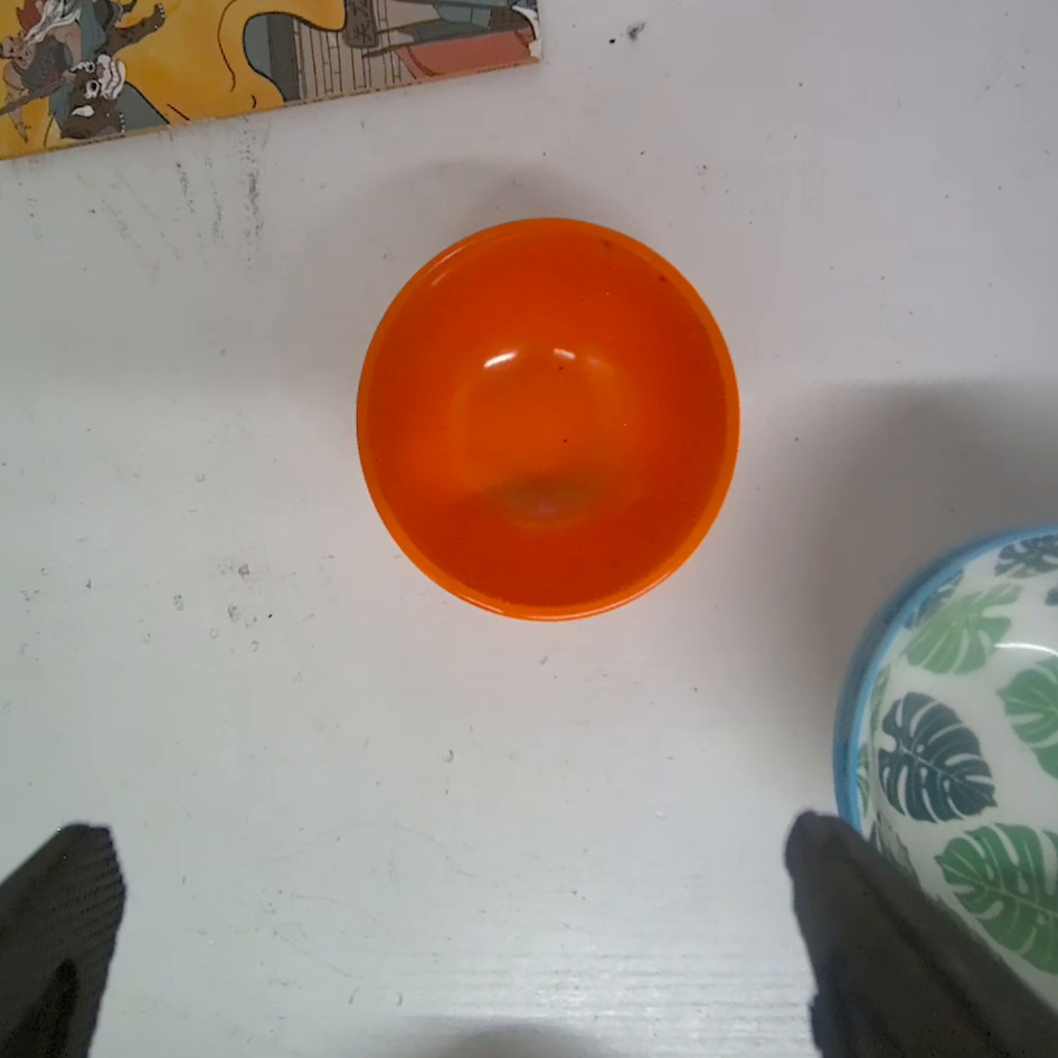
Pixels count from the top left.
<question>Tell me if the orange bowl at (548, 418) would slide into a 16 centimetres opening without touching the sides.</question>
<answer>Yes</answer>
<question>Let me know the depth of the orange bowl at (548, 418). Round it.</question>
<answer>Measured from the camera, the orange bowl at (548, 418) is 27 centimetres away.</answer>
